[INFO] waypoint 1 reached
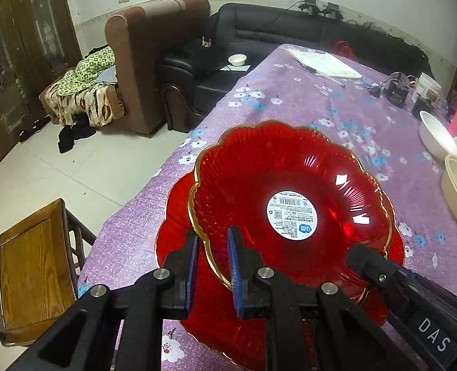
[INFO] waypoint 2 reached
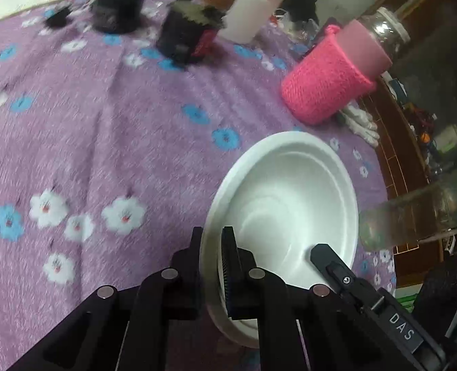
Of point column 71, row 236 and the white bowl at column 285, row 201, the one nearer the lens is point column 71, row 236.
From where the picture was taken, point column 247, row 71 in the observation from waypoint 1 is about 122.8 cm away.
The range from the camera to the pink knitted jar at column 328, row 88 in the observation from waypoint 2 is 19.3 cm.
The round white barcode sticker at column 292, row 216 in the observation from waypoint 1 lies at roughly 15.4 cm from the camera.
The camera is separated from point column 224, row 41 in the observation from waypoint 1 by 127.5 cm.
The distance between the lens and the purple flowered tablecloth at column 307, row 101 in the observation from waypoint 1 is 33.8 cm.
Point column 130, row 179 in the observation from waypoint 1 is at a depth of 119.4 cm.
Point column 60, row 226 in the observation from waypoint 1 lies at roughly 45.5 cm from the camera.
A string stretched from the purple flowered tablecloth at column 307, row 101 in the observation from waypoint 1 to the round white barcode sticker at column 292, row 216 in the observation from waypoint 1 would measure 27.0 cm.
